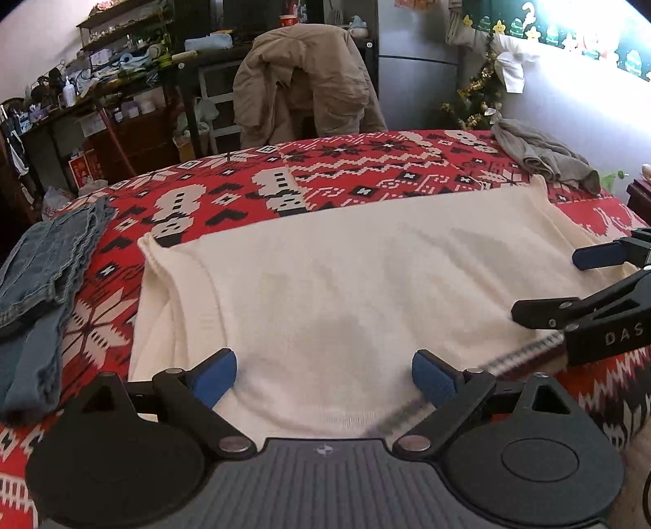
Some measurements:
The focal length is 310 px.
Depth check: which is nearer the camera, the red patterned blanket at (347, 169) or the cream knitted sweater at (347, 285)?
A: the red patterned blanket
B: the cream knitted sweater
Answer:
B
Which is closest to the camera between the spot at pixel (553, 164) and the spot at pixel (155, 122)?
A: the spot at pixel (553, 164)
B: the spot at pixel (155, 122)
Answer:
A
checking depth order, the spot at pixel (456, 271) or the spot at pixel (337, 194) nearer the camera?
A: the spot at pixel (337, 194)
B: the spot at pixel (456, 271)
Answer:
B
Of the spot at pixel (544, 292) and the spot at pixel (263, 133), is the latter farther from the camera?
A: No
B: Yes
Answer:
B
